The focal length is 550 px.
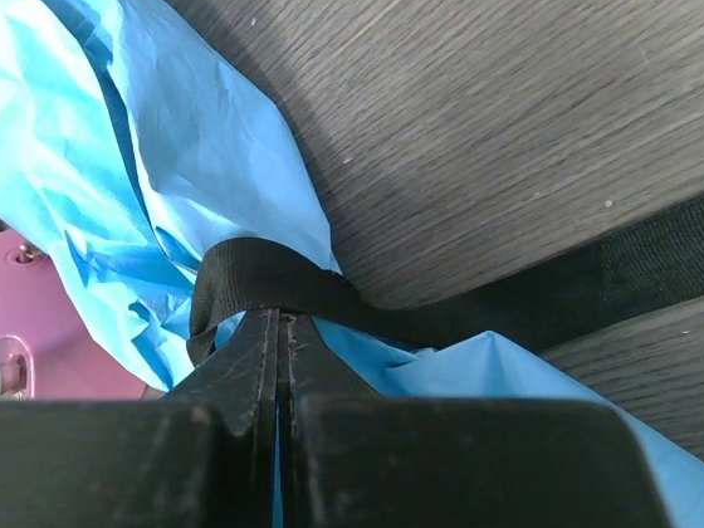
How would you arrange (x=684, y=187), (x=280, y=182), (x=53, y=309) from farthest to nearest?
(x=53, y=309) → (x=280, y=182) → (x=684, y=187)

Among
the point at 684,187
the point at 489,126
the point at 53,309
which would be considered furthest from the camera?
the point at 53,309

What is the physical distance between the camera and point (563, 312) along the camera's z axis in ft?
0.558

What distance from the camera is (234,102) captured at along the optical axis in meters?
0.192

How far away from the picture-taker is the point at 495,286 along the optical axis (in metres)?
0.179

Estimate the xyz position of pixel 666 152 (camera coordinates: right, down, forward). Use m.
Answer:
(0.079, -0.028, 0.146)

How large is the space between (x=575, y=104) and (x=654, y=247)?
0.043 meters

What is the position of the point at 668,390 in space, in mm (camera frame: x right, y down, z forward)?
(87, 35, 162)

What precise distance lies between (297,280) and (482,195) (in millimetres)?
66

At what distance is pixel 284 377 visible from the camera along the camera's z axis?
9.1cm

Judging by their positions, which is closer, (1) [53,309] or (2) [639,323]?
(2) [639,323]

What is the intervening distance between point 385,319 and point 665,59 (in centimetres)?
10.8

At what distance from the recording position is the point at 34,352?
0.235m

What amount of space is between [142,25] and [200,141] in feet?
0.148

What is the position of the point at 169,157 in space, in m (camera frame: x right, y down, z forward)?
(-0.060, -0.035, 0.172)

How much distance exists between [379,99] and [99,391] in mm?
210

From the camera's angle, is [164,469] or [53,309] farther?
[53,309]

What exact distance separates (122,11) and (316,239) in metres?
0.103

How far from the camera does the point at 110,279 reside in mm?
183

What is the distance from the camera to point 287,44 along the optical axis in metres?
0.195

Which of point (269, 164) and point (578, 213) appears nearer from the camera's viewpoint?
point (578, 213)

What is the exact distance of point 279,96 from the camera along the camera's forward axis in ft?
0.665

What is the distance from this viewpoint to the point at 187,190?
17.0 cm
